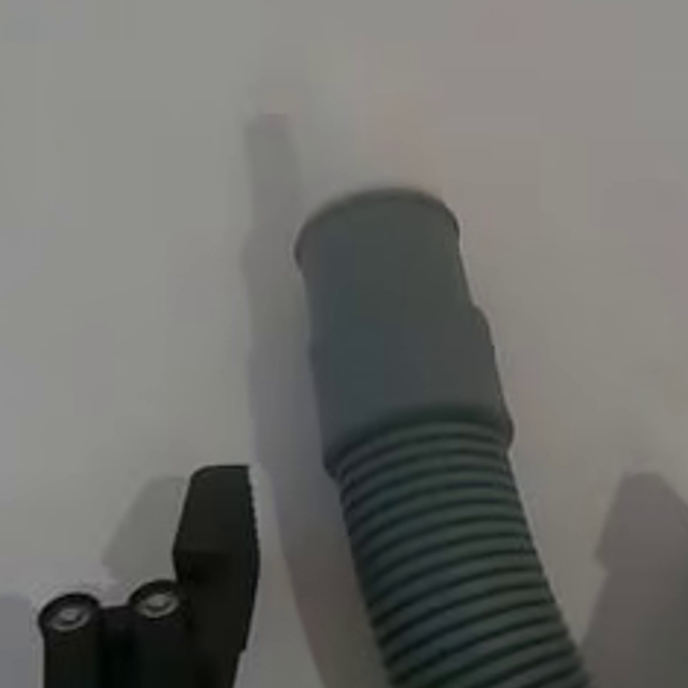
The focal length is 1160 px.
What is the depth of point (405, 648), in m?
0.138
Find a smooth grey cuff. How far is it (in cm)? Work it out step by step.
Location: (390, 300)
Edge pixels: (310, 333), (475, 307)
Apparent span = √((475 − 310)² + (333 − 307)²) = 167 px
Real span ≈ 2.2 cm
Depth = focal length × real span ÷ apparent span = 1160 × 2.2 ÷ 167 = 15.3 cm
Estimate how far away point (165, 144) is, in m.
0.170
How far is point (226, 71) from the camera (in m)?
0.177
